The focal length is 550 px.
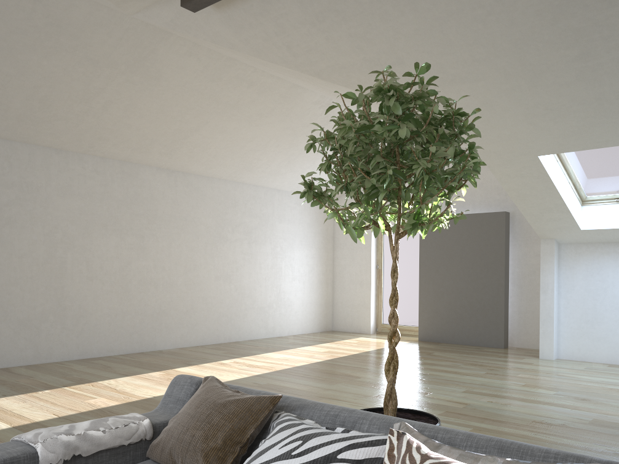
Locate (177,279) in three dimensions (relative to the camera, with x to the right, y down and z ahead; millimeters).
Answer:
(-2058, 747, 8641)

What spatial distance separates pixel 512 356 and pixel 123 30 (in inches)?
254

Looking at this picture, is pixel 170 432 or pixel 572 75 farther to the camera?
pixel 572 75

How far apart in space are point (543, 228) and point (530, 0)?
3944 mm

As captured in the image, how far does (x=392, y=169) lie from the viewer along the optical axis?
1.98 meters

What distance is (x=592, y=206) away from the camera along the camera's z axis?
7029 millimetres

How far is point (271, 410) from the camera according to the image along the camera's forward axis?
1957mm

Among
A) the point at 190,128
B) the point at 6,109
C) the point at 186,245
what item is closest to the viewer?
the point at 6,109

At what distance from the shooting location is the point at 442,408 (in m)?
4.62

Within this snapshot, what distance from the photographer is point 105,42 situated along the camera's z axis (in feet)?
19.4

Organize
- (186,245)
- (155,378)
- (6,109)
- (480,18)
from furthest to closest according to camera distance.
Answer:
(186,245)
(6,109)
(155,378)
(480,18)

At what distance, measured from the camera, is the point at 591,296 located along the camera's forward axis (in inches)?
287

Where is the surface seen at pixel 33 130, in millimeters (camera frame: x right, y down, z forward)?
(-3322, -1208, 6950)

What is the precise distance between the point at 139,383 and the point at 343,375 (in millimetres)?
2245

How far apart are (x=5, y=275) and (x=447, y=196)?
20.7 ft

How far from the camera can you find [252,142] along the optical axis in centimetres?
854

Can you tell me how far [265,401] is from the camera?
1961 mm

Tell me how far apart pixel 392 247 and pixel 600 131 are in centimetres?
396

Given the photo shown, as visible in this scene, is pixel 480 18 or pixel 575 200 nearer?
pixel 480 18

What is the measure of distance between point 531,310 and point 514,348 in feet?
2.22

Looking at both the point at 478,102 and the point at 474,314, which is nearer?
the point at 478,102

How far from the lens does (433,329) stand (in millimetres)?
9471

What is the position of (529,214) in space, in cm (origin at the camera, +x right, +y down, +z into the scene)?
(291, -24, 709)
